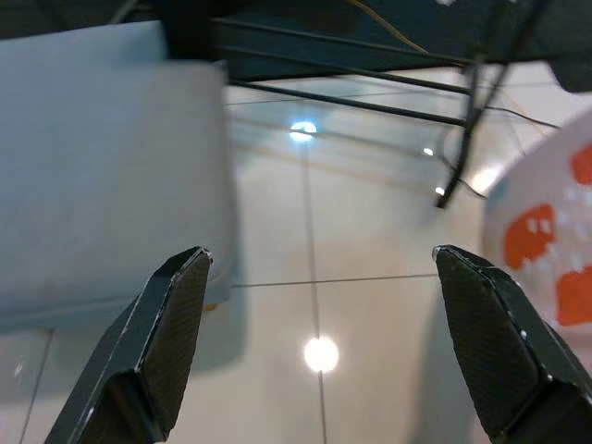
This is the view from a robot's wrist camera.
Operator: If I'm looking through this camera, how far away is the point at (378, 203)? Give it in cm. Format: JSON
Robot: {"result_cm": 94.4}
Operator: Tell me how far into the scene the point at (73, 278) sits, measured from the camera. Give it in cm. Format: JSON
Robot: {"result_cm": 44.3}
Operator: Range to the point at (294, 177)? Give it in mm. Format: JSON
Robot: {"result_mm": 998}
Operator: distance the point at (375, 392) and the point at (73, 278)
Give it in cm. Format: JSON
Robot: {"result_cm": 59.3}
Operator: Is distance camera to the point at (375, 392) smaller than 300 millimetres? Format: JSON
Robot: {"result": false}
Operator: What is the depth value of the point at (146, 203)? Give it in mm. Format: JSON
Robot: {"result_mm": 500}
